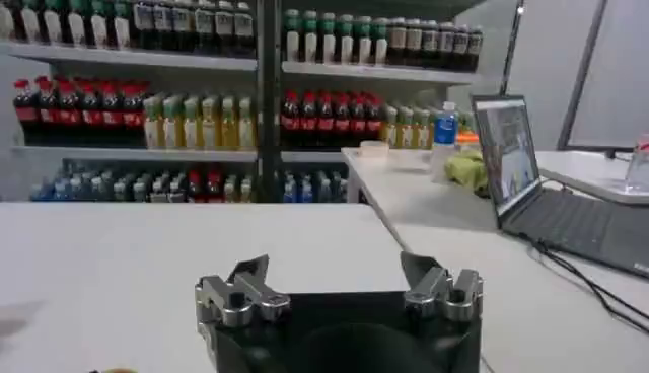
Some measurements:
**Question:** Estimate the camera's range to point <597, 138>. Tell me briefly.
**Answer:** Roughly 2.33 meters from the viewpoint.

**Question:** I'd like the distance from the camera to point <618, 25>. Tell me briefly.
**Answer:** The depth is 2.09 meters.

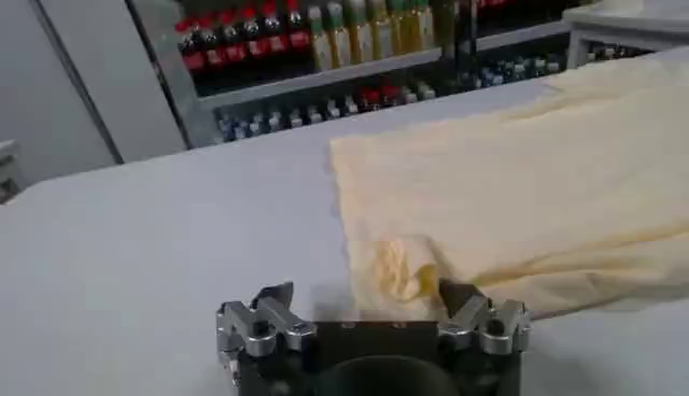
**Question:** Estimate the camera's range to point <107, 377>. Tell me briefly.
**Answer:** Roughly 0.22 meters from the viewpoint.

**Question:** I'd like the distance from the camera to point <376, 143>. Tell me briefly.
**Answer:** The depth is 0.45 meters.

